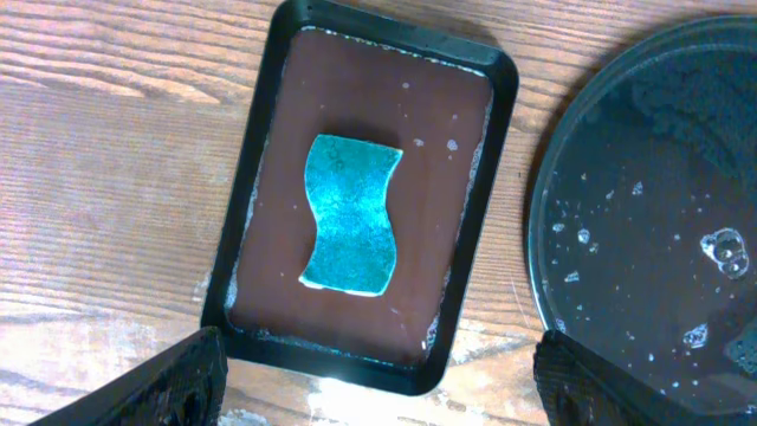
How far sideways, vertically and forward or back is the rectangular dark brown tray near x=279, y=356 from the tool tip?

3.2 inches to the left, 6.5 inches down and 6.0 inches forward from the fingertips.

What is the distance that the fingertips are from the wavy teal sponge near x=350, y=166?

Approximately 8.1 inches.

